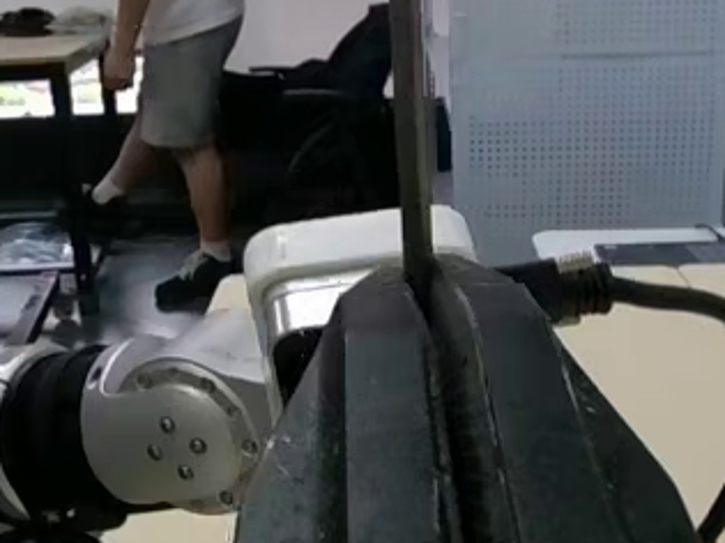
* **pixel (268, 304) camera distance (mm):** 175
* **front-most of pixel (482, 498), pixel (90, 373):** pixel (482, 498)
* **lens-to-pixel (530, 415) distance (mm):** 69
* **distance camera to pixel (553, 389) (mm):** 72
